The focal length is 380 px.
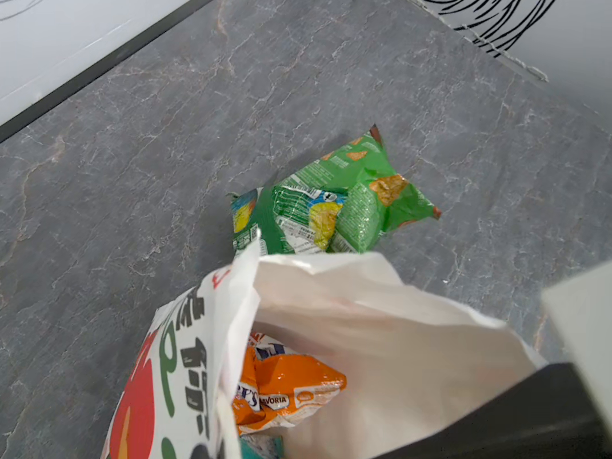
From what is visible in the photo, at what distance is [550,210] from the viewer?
0.499 m

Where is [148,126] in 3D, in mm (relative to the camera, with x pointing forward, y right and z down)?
(435, -191, -116)

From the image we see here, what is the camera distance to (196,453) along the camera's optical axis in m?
0.084

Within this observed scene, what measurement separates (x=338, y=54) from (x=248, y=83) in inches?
5.10

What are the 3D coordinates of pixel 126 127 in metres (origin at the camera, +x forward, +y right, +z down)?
(0.429, -0.216, -0.115)

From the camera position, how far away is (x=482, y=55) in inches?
22.91

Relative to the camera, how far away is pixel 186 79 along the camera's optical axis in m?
0.474

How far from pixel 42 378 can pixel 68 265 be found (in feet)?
0.343

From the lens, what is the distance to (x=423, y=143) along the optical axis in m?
0.505

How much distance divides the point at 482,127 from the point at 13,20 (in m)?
0.558

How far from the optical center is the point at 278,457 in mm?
300

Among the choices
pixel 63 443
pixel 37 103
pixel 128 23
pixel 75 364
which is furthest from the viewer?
pixel 128 23

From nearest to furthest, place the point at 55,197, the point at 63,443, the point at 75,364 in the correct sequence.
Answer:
the point at 63,443 → the point at 75,364 → the point at 55,197

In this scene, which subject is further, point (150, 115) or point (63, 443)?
point (150, 115)

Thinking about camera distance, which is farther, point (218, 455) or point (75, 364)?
point (75, 364)

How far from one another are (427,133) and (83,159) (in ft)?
1.346

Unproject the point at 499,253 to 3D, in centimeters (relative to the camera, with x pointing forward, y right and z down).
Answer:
(46.3, 19.5, 2.5)

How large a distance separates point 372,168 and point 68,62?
1.306ft

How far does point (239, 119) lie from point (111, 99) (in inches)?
6.35

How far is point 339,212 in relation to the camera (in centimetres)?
37.6

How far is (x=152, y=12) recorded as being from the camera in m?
0.509

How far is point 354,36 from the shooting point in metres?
0.558
